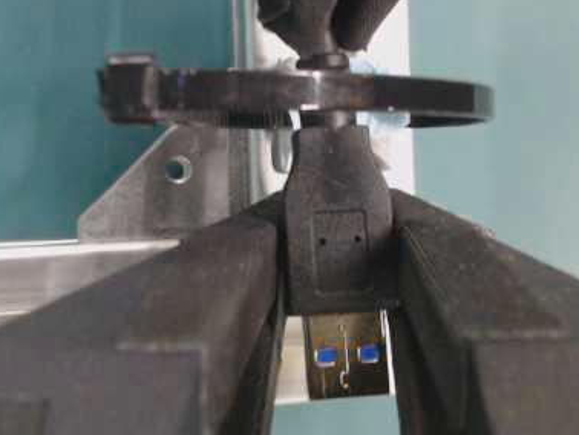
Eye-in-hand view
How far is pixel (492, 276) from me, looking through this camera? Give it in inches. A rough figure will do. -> about 4 inches
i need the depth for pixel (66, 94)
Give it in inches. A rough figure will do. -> about 8 inches
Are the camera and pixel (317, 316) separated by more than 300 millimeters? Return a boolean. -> false
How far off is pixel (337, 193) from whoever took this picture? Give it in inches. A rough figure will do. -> about 5 inches
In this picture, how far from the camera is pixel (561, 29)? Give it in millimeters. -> about 215 millimeters
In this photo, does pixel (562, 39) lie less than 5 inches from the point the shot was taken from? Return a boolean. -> false
